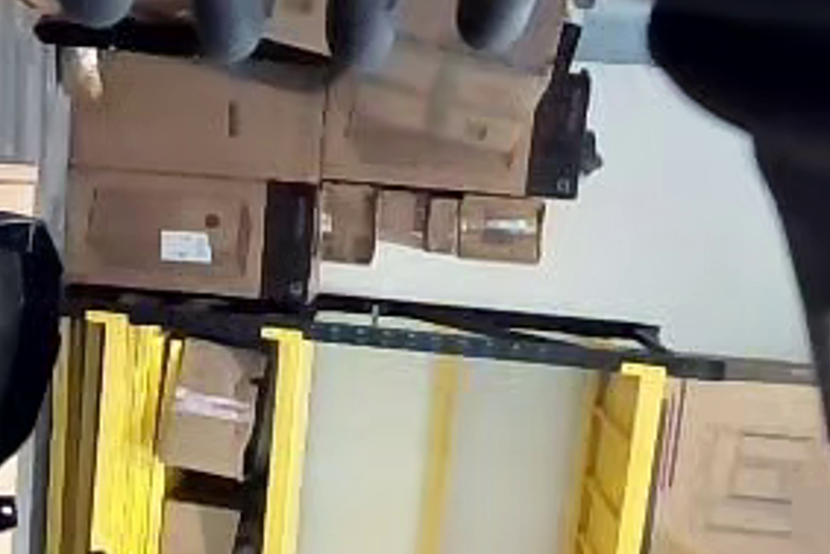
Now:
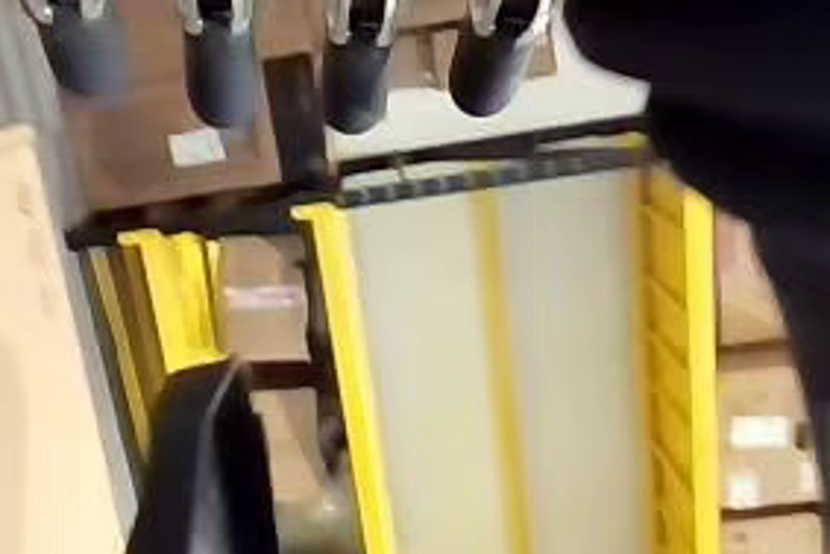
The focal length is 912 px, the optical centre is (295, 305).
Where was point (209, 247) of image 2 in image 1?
[172, 344]
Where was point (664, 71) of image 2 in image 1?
moved
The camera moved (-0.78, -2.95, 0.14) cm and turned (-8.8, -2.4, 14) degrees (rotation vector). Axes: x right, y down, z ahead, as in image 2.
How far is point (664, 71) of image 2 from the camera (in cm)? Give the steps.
Same point in image 1: it moved, so can't triangulate
Estimated depth ≈ 10.0 cm
